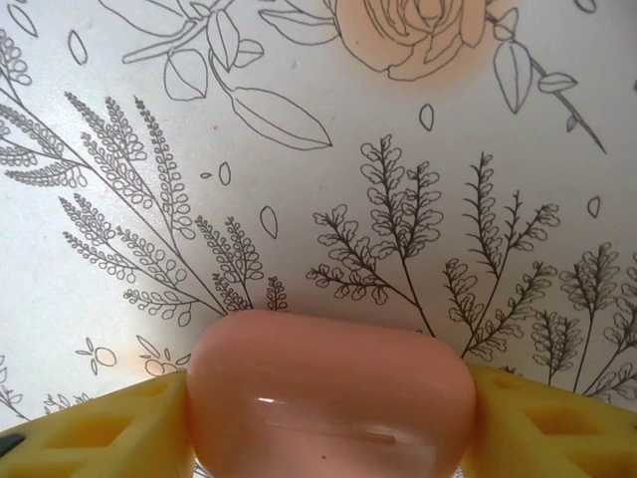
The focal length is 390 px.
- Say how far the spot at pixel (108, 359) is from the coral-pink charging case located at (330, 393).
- about 6.1 cm
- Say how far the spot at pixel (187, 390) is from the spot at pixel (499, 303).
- about 7.0 cm
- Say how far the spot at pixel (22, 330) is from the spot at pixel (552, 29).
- about 13.2 cm
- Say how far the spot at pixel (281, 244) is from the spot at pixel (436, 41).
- about 4.8 cm
